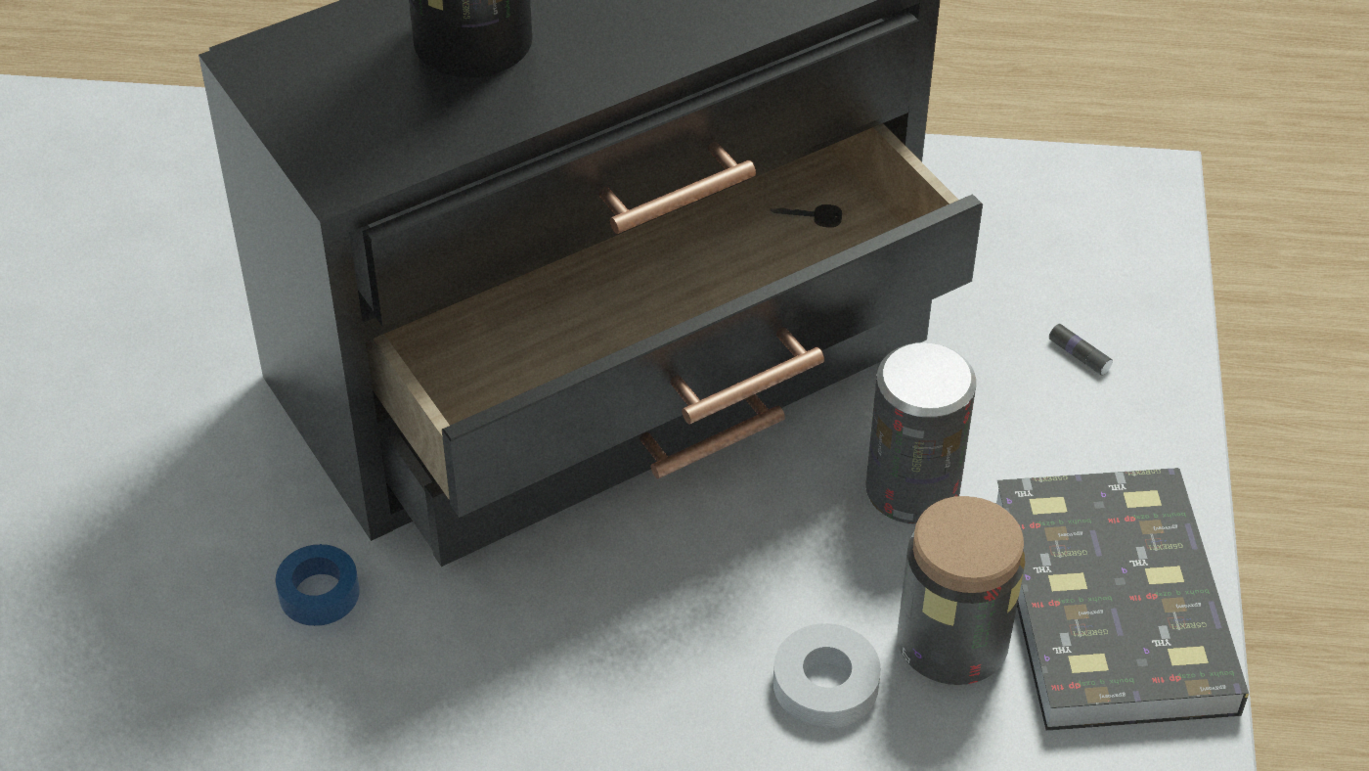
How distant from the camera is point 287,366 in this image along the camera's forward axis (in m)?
1.57

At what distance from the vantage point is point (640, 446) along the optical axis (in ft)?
5.11

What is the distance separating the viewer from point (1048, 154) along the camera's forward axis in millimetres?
1828

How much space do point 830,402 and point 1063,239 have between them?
25.4 centimetres

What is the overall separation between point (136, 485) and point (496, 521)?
0.27 m

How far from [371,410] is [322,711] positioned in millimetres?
198

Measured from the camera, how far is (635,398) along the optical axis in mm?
1447

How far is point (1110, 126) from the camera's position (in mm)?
3120

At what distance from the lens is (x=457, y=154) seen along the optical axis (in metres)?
1.38

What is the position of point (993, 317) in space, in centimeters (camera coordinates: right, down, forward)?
(23.2, -5.1, 170.6)

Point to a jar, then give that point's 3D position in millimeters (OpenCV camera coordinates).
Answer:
[960, 590], at (172, 127, 1407)

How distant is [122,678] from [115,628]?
4.2 cm

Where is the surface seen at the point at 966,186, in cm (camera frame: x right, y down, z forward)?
(22.4, -15.8, 180.2)

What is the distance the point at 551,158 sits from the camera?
4.598 feet

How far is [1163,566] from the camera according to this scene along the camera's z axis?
4.975ft

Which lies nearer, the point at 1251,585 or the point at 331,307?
the point at 331,307

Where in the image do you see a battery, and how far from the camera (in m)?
[1081,349], 1.667 m

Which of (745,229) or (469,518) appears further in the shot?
(745,229)
